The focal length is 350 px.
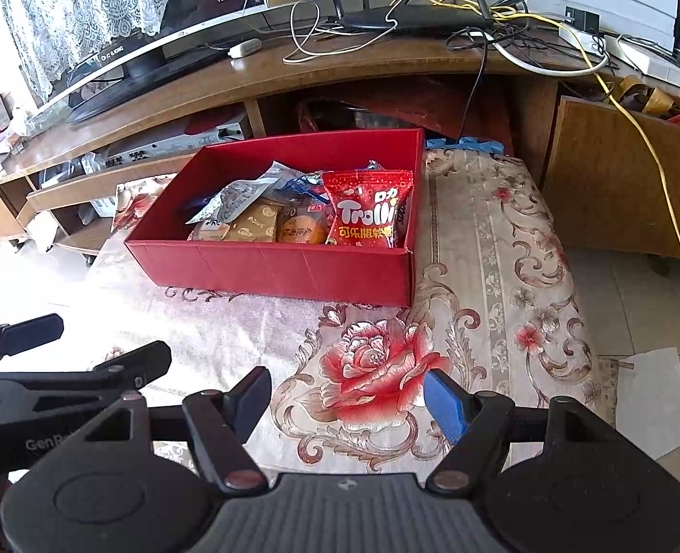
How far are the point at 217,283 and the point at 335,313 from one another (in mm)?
121

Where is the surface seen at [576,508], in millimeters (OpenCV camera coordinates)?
(39, 38, 39)

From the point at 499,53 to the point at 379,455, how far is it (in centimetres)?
44.6

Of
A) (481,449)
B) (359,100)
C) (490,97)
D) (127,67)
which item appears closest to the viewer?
(481,449)

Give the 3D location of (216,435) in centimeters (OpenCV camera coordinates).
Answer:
(-2.8, 3.5, 7.0)

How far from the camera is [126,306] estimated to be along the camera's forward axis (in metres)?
0.352

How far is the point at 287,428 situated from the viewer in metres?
0.245

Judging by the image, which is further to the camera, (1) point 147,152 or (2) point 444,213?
(1) point 147,152

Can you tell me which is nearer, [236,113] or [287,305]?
[287,305]

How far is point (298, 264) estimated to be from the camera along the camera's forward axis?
0.277 m

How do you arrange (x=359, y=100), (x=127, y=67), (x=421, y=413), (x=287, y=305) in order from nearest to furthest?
(x=421, y=413) < (x=287, y=305) < (x=359, y=100) < (x=127, y=67)

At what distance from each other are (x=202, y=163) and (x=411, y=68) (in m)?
0.287

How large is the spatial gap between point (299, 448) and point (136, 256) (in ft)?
0.830

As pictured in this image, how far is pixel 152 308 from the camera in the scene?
1.124ft

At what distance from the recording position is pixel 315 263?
0.271 metres

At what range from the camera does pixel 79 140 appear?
18.77 inches

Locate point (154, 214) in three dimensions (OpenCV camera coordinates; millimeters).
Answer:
(-206, -70, 351)

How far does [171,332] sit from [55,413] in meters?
0.243

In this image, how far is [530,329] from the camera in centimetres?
25.7

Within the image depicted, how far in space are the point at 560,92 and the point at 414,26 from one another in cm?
22.8

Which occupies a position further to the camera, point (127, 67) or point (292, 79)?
point (127, 67)

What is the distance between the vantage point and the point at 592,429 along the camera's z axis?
64mm

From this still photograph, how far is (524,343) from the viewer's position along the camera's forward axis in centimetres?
25.1
